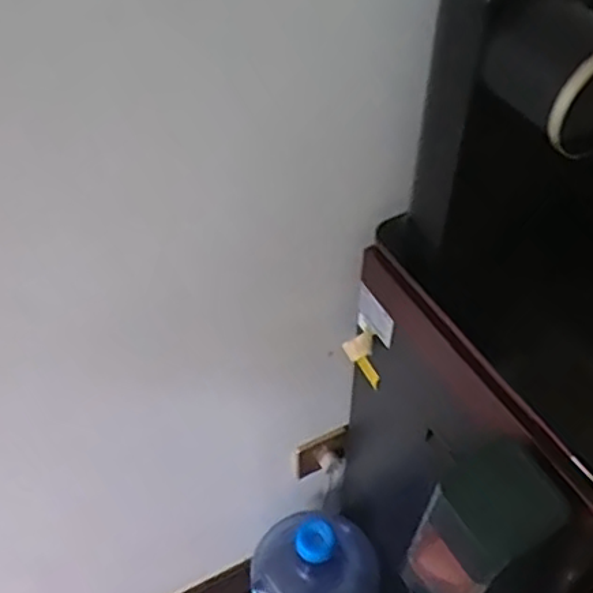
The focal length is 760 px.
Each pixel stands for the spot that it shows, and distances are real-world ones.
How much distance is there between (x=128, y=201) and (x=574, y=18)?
418mm

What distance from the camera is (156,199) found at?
73.4 centimetres

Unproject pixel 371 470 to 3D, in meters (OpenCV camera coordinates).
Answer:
(0.120, 0.280, 1.211)

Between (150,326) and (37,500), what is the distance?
289 mm

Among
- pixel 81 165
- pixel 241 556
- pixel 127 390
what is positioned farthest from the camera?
pixel 241 556

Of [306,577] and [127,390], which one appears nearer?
[127,390]

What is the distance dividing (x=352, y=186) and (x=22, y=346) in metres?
0.419

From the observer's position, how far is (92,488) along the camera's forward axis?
100.1 centimetres

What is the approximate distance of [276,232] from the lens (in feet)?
2.938

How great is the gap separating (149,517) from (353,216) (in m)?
0.524

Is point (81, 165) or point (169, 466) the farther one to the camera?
point (169, 466)

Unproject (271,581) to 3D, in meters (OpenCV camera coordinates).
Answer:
(-0.037, 0.433, 1.151)

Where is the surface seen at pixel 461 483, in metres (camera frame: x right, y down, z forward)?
(0.143, 0.162, 0.654)

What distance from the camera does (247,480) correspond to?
1142 millimetres

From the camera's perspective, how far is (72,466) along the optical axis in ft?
3.149

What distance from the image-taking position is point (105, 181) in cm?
66.0

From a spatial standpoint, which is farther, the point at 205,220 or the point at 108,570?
the point at 108,570

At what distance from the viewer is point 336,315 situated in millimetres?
1017

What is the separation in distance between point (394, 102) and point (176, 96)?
0.324 meters

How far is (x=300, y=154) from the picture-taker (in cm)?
84.1

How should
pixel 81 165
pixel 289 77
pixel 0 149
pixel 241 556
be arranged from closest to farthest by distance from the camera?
pixel 0 149
pixel 81 165
pixel 289 77
pixel 241 556

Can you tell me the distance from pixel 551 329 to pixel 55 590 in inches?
30.71

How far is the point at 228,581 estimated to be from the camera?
131.2cm
